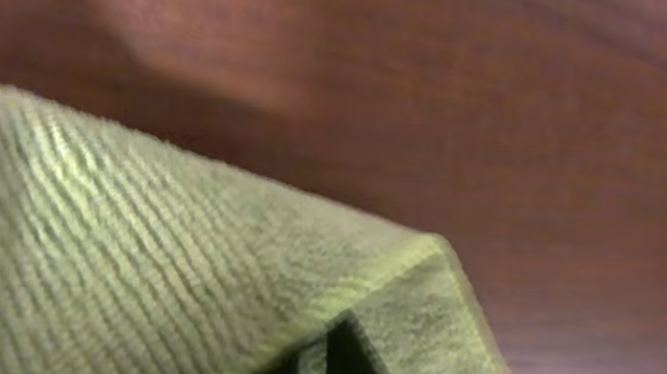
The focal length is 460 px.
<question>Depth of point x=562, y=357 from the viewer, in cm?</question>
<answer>The camera is 13.0 cm from point x=562, y=357.</answer>
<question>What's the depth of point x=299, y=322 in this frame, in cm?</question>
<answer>About 8.9 cm.</answer>
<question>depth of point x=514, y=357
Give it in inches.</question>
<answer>Looks like 4.9 in.</answer>
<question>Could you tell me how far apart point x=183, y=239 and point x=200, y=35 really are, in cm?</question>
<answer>About 4.1 cm.</answer>
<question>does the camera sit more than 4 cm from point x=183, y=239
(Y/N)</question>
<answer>Y</answer>
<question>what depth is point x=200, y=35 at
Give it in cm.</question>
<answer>Approximately 9.0 cm.</answer>
